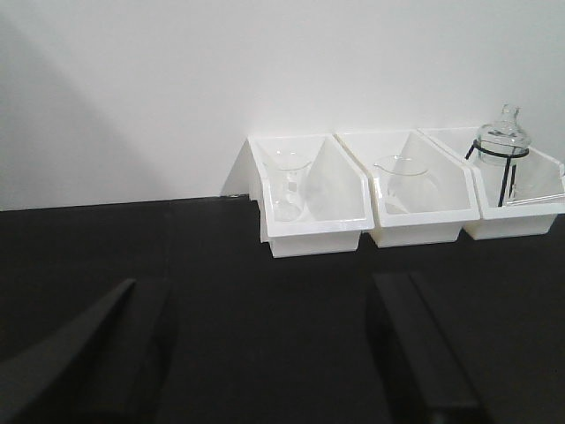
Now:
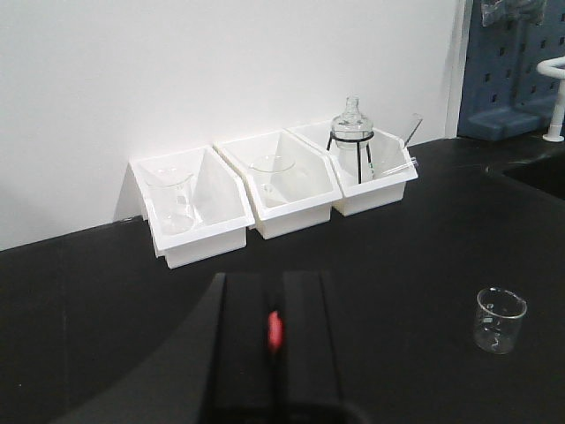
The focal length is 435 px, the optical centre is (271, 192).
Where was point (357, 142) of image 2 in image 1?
[507, 158]
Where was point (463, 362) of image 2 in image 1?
out of view
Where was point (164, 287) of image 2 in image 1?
[266, 276]
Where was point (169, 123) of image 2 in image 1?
[295, 103]
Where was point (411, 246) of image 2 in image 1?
[558, 292]
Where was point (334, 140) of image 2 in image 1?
[477, 151]
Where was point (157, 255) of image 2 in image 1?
[262, 240]
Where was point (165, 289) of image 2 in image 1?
[267, 278]
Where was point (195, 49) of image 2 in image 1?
[339, 28]
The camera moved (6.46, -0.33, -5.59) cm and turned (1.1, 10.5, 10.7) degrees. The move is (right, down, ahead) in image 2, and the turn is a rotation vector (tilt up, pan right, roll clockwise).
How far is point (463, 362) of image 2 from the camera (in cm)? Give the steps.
Match in image 1: out of view, so can't triangulate
Estimated depth ≈ 49.2 cm
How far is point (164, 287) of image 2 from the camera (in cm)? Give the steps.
Match in image 1: (266, 276)
Lens distortion: small
Without the rotation = (266, 276) rotated by (-1.1, -10.5, -10.7) degrees = (202, 293)
Shift in x = 202 − 164 = 38 px
Pixels from centre = 202 − 271 = -69 px
Depth = (focal length × move right − pixels from centre × move ahead) / shift = (435 × 6.46 − (-69) × (-5.59)) / 38 = (2810.1 − 385.71) / 38 = 2424.39 / 38 = 63.8 cm
